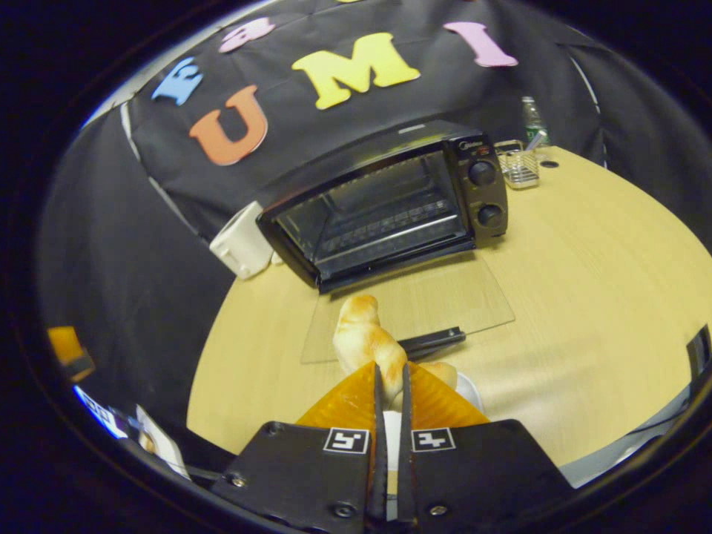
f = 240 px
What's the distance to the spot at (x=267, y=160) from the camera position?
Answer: 28.6 in
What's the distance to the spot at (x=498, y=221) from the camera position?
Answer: 12.3 in
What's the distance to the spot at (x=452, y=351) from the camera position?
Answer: 10.1 in
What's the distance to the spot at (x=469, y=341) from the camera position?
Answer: 10.0 in
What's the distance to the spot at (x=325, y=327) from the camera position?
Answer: 15.0 in
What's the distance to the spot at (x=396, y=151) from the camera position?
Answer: 10.7 in
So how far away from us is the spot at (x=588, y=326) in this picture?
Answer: 6.7 in
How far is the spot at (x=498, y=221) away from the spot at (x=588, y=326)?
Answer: 8.8 in
